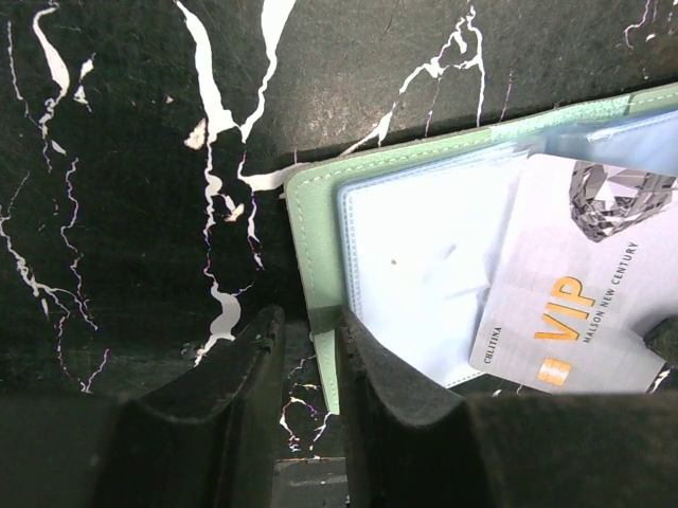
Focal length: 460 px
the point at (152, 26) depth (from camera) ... 96 mm.
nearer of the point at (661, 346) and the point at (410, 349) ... The point at (661, 346).
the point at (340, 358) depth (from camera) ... 133 mm.
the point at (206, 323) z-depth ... 143 mm.
